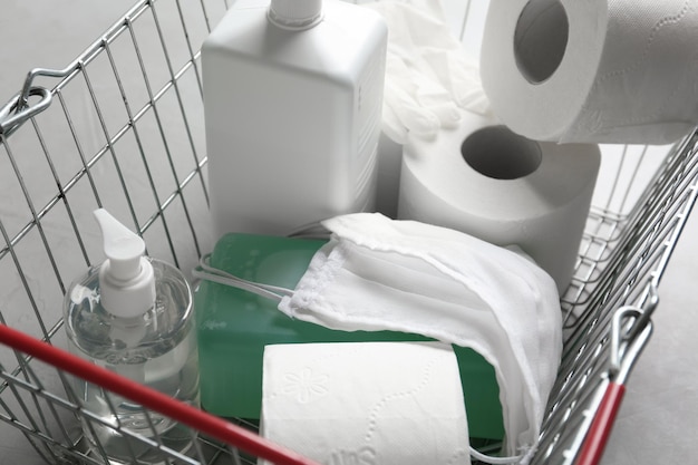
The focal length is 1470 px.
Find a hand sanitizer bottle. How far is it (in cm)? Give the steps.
Position in the image: (133, 345)
Edges: (106, 211), (144, 463)
Size in pixels = √((144 - 106)² + (463 - 211)²) = 255 px
Physical size ≈ 13.5 cm
Distance from the camera = focal length × physical size / size in pixels = 1470 × 13.5 / 255 = 77.8 cm
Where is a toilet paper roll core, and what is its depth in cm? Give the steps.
Position in the image: (501, 153)
Edges: (461, 146), (540, 161)
Size in pixels = √((540 - 461)² + (161 - 146)²) = 80 px
Physical size ≈ 5.0 cm
Distance from the camera = focal length × physical size / size in pixels = 1470 × 5.0 / 80 = 91.9 cm
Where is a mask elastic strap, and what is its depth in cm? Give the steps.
Position in the image: (238, 281)
Edges: (194, 268), (292, 294)
Size in pixels = √((292 - 194)² + (294 - 268)²) = 101 px
Physical size ≈ 5.7 cm
Distance from the camera = focal length × physical size / size in pixels = 1470 × 5.7 / 101 = 83.0 cm
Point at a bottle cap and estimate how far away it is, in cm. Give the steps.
Position in the image: (124, 270)
Edges: (105, 210), (134, 316)
Size in pixels = √((134 - 105)² + (316 - 210)²) = 110 px
Physical size ≈ 5.4 cm
Distance from the camera = focal length × physical size / size in pixels = 1470 × 5.4 / 110 = 72.2 cm
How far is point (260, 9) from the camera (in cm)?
81.4
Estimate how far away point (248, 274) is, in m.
0.83
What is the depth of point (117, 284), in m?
0.72
